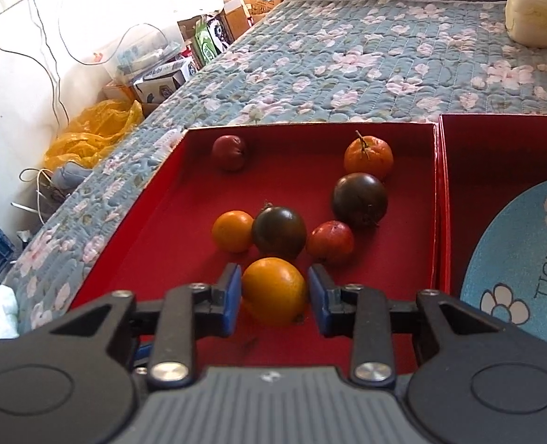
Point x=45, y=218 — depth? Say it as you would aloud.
One hundred five centimetres.
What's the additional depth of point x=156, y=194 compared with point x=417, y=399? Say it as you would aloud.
Twenty-six centimetres.
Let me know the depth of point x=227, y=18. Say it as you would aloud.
One hundred forty-six centimetres.
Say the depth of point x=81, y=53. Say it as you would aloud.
One hundred eleven centimetres.
